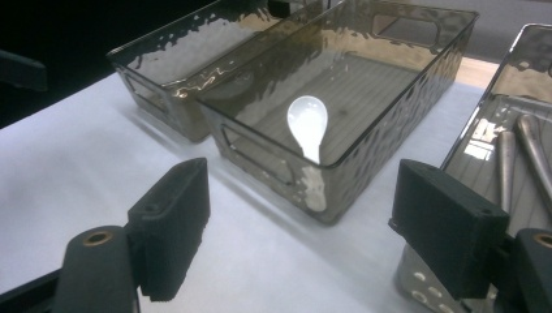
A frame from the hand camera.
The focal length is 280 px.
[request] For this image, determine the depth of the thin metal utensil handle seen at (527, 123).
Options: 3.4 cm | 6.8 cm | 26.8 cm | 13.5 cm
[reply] 26.8 cm
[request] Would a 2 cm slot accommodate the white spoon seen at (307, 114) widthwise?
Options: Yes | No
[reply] No
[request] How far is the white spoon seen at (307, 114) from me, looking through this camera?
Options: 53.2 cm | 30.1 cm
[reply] 30.1 cm
